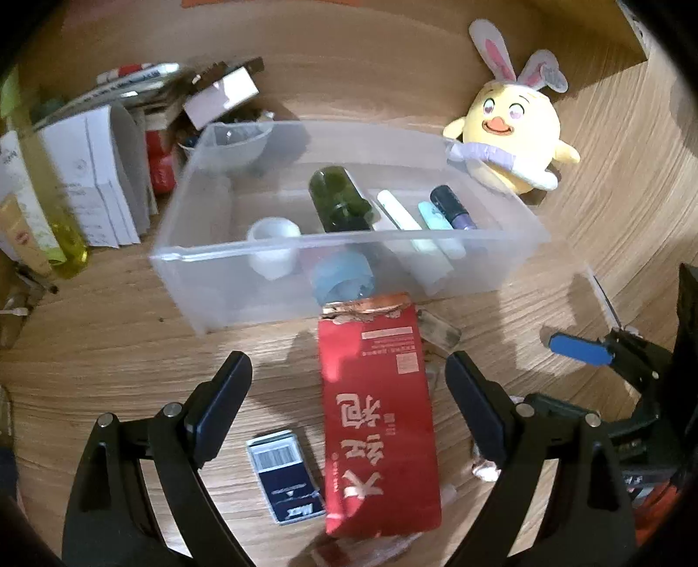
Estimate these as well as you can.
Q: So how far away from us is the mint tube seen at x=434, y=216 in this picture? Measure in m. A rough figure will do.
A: Somewhere near 0.25 meters.
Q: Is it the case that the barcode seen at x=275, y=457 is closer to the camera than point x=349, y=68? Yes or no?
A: Yes.
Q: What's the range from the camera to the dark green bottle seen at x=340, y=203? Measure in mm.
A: It's 192 millimeters away.
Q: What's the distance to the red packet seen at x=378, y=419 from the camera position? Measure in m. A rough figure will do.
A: The camera is 0.12 meters from the red packet seen at x=378, y=419.
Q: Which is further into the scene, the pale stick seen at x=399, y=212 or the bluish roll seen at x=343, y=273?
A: The pale stick.
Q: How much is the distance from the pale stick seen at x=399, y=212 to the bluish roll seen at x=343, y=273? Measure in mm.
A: Somewhere around 123 millimeters.
